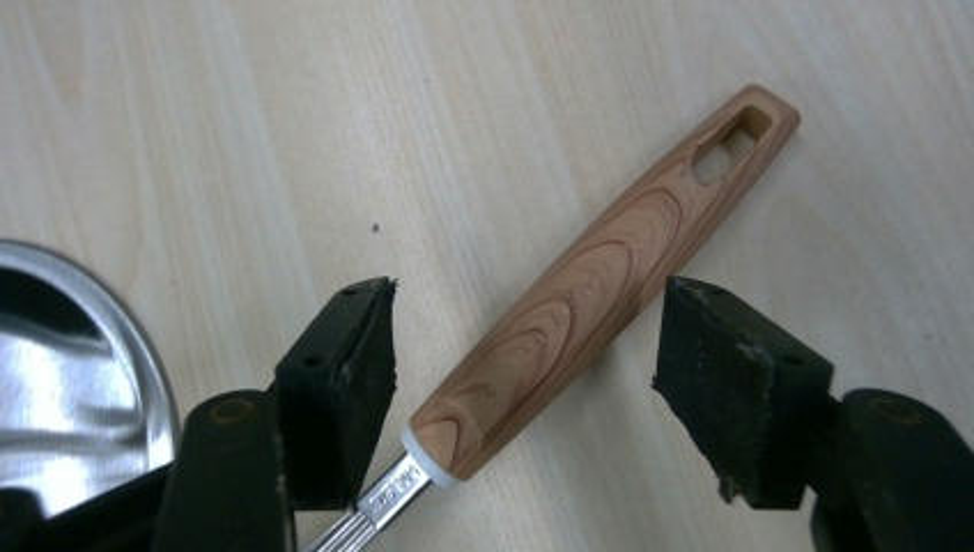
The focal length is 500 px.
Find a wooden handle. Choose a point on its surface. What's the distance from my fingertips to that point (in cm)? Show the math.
Where the fingertips would meet: at (529, 309), depth ≈ 11.4 cm
Wooden handle: at (586, 297), depth ≈ 12.2 cm
Forward = object depth - fingertip depth = 12.2 - 11.4 = 0.8 cm
Right of the fingertips ≈ 1.5 cm
Down from the fingertips ≈ -0.2 cm
Distance = √(forward² + right² + down²) = √(0.8² + 1.5² + (-0.2)²) = 1.7 cm
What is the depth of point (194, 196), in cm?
16.4
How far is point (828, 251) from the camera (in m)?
0.13
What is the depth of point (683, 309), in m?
0.09
